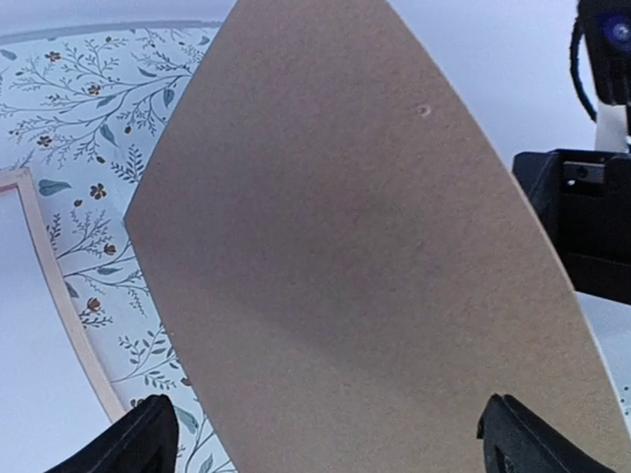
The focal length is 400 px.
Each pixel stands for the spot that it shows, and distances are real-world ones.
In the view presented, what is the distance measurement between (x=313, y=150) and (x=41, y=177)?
0.291 m

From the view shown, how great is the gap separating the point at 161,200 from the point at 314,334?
0.161 metres

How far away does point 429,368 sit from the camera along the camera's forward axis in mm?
160

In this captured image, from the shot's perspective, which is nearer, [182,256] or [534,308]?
[534,308]

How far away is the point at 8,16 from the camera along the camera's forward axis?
0.324 m

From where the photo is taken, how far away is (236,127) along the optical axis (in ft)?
0.686

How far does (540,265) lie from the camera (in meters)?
0.120

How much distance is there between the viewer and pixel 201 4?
19.98 inches

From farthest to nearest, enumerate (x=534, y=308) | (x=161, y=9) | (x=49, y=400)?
(x=161, y=9)
(x=49, y=400)
(x=534, y=308)

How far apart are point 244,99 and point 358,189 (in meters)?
0.085

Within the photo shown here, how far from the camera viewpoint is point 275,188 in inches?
7.82

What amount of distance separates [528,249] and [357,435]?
138mm

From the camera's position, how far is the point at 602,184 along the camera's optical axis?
0.146 meters

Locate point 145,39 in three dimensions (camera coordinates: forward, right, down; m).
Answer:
(0.448, -0.228, -0.258)

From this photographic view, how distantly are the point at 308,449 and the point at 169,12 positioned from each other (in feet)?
1.859

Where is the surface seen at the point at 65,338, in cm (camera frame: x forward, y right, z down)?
(27.3, -20.2, 8.4)

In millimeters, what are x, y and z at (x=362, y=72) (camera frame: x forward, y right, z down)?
(151, 19, -66)

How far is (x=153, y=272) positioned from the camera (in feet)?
1.043

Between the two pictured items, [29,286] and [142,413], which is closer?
[142,413]

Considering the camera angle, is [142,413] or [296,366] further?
[296,366]

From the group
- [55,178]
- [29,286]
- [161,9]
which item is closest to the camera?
[29,286]

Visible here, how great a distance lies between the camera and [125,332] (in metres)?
0.304

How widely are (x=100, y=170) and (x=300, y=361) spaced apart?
0.277 metres
